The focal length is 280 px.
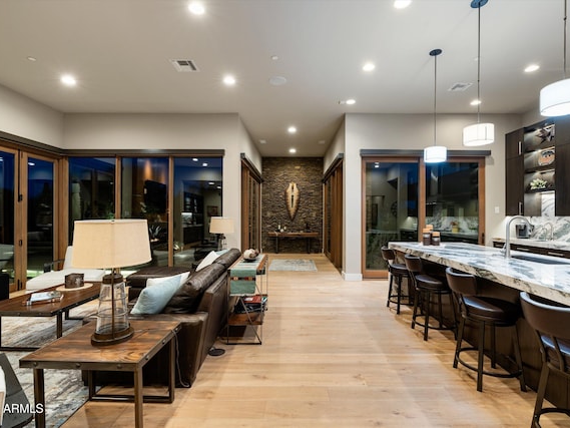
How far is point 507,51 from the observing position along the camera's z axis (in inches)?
137

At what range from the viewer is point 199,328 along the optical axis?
222cm

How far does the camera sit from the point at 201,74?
419 cm

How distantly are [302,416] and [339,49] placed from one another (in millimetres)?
3870

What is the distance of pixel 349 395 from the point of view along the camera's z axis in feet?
6.93

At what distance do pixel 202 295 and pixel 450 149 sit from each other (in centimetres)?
556

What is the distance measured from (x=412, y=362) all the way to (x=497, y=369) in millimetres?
710

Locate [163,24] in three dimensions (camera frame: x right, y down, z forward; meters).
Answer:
(-1.34, -2.10, 3.10)

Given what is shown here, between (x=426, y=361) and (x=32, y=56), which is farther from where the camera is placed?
(x=32, y=56)

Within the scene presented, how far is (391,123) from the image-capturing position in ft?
18.7

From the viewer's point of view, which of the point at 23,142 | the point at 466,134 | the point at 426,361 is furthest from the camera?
the point at 23,142

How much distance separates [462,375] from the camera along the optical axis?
2346 mm

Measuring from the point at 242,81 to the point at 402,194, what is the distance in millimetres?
3903

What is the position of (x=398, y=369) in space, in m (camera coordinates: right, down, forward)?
(1.02, 1.40, 2.46)

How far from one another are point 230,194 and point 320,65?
2927 mm

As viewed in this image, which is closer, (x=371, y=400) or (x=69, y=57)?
(x=371, y=400)

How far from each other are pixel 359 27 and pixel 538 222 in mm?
5022

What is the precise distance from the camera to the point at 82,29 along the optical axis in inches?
127

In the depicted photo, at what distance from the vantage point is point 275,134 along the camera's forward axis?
7.30 meters

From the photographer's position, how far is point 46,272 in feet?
13.7

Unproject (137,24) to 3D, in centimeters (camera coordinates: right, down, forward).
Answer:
(-163, -210, 311)

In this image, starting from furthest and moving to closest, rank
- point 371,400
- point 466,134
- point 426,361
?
point 466,134
point 426,361
point 371,400
